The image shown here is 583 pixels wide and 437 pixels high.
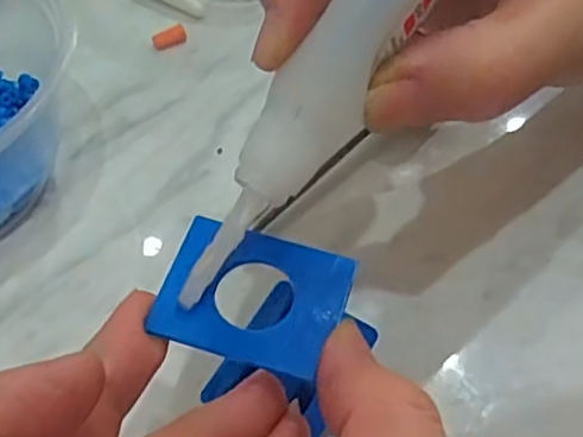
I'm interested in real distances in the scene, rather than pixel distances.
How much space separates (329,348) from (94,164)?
5.78 inches

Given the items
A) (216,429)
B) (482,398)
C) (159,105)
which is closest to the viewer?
(216,429)

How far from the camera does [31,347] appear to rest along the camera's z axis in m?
0.227

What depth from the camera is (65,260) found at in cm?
24.3

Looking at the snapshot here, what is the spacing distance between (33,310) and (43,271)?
0.014 metres

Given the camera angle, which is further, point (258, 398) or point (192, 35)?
point (192, 35)

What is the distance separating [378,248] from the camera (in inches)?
9.75

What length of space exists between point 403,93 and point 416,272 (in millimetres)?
99

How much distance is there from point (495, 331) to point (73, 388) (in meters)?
0.148

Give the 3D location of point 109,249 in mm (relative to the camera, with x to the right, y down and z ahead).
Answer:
(-61, 11, 246)

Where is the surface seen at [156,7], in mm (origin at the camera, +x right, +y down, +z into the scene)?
(-58, -90, 312)

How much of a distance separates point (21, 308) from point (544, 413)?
6.53 inches

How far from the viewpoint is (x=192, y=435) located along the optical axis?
0.498 feet

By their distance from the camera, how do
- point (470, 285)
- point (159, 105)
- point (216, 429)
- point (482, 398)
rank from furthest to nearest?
point (159, 105), point (470, 285), point (482, 398), point (216, 429)

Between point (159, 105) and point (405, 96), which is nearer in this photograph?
point (405, 96)

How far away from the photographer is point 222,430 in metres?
0.154

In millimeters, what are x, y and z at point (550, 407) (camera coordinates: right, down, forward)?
(78, 57, 217)

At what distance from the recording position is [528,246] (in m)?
0.249

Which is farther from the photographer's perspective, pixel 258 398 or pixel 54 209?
pixel 54 209

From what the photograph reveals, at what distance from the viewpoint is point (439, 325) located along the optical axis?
23.2cm

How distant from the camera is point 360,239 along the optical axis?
24.9 centimetres

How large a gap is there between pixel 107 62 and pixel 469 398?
0.626ft

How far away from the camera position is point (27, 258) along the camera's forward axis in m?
0.244
